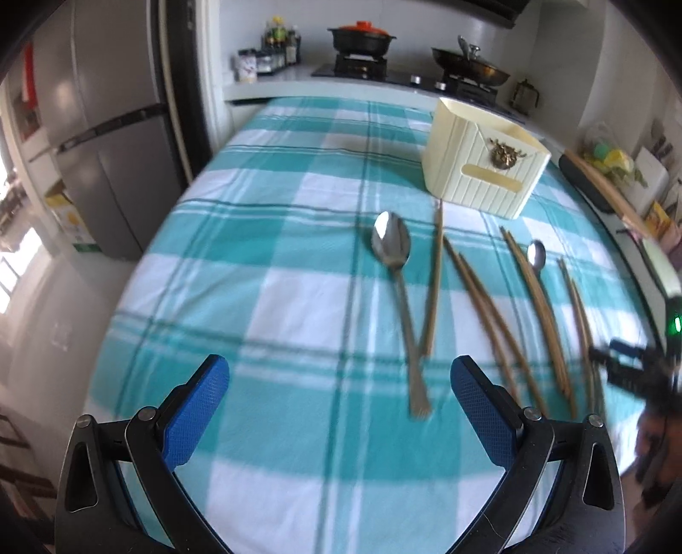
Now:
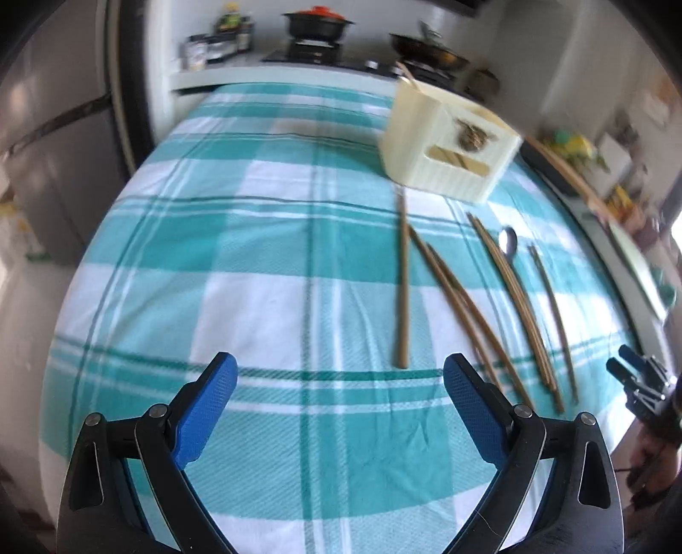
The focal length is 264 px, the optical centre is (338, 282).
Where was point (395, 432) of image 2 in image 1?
[414, 412]
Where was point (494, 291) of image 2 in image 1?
[518, 299]
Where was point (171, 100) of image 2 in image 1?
[225, 110]
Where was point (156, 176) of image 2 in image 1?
[217, 182]
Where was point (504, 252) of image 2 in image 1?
[532, 264]
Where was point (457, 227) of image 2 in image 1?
[489, 240]
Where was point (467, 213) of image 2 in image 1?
[500, 227]
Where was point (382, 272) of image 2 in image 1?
[417, 275]
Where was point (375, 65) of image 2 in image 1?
[419, 80]
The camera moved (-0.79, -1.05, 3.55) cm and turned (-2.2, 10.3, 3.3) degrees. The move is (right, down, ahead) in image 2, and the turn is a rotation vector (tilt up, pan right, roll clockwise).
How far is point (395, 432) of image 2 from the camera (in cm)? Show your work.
Match in image 1: (414, 412)
Lens distortion: too large to triangulate
Depth ~ 14.9 cm
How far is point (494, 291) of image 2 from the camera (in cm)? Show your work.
Match in image 1: (518, 299)
Lens distortion: too large to triangulate
Depth ~ 24.0 cm
